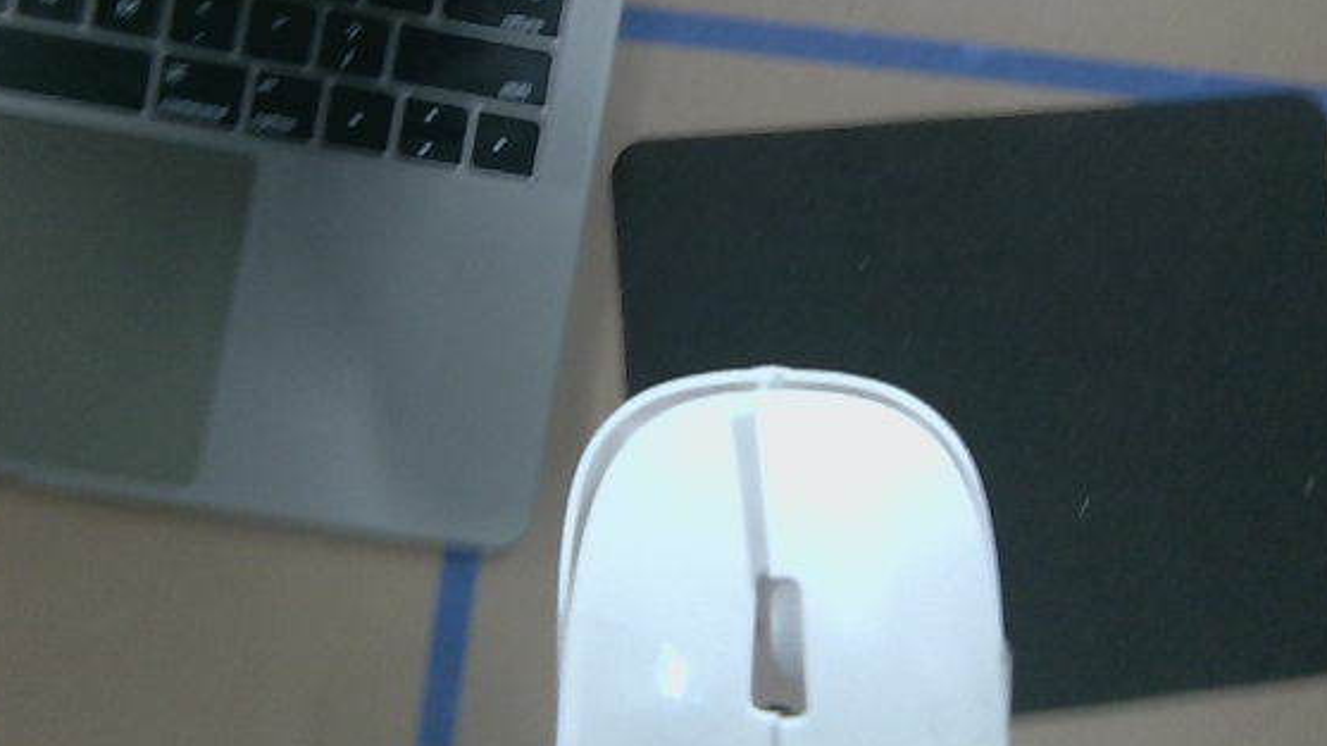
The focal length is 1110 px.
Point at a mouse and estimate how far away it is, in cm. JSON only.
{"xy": [782, 639], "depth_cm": 15.7}
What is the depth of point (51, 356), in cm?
27.8
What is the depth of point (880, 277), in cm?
30.5
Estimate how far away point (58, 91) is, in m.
0.281
